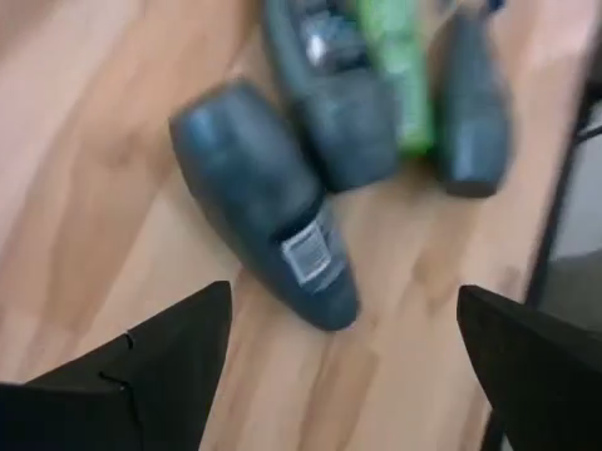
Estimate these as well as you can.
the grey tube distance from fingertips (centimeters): 5.3
